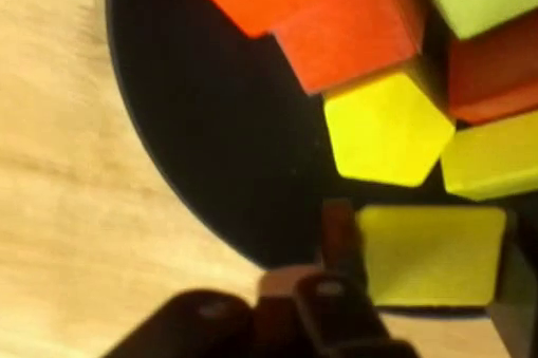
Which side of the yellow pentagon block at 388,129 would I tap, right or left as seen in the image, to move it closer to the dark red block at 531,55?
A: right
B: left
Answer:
B: left
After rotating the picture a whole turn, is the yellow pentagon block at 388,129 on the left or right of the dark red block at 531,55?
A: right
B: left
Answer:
B: left
